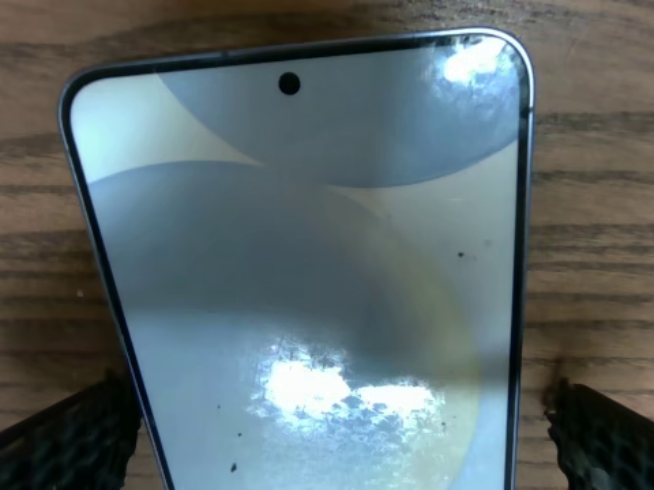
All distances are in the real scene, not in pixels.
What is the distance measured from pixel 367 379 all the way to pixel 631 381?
6.1 centimetres

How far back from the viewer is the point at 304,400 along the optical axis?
0.089 m

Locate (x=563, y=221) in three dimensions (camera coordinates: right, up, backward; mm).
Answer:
(46, 5, -84)

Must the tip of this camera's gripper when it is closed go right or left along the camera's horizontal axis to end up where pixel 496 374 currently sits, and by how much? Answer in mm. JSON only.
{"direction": "right", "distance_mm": 30}

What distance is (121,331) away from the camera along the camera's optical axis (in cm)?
8.6

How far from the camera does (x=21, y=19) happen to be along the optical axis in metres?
0.076

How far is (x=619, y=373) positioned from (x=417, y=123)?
7.4 cm

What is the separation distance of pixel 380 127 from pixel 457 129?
1.2 cm

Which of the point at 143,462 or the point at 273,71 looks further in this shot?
the point at 143,462

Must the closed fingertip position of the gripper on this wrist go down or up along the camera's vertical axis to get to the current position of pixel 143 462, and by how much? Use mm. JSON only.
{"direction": "down", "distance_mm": 18}

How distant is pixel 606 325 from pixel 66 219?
11.2 centimetres

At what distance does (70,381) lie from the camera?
99 millimetres

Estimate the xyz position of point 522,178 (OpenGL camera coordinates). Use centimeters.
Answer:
(3.3, 1.1, -7.3)

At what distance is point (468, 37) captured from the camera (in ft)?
0.220

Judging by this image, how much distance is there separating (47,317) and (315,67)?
0.075m

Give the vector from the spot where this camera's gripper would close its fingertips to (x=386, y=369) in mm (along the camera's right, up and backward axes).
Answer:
(8, 10, 9)

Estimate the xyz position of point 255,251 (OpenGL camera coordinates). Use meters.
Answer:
(-0.012, -0.001, -0.079)

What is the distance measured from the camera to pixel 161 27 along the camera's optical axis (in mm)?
76

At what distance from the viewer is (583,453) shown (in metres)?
0.082

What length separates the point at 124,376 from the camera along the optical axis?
0.322ft

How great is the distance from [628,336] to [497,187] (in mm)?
50

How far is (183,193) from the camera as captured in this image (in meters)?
0.076

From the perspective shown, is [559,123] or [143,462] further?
[143,462]

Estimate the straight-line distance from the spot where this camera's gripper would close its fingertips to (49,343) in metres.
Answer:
0.064
